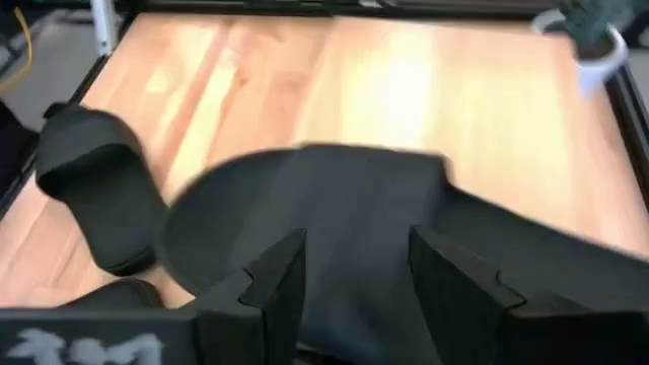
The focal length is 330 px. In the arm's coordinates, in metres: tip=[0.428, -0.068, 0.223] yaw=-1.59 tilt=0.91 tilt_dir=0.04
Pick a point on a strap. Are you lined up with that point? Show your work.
Strap: pixel (82, 131)
Spot straight below the gripper: (357, 331)
Offset right in the image ~ -0.321 m
Offset up in the image ~ 0.219 m
Image right, in the arm's axes = (cos(yaw), sin(yaw)) = (cos(-1.59), sin(-1.59)) = (-0.019, -1.000)
Image up, in the arm's axes = (-sin(yaw), cos(yaw)) = (1.000, -0.019)
Move = offset right * image right + offset up * image up = -0.321 * (-0.019, -1.000) + 0.219 * (1.000, -0.019) = (0.225, 0.317) m
Target = tip + move = (0.428, -0.068) + (0.225, 0.317) = (0.653, 0.249) m
Length of the move = sqrt(0.225**2 + 0.317**2) = 0.389 m
Lined up (within 0.02 m)? 0.389 >= 0.02, so no
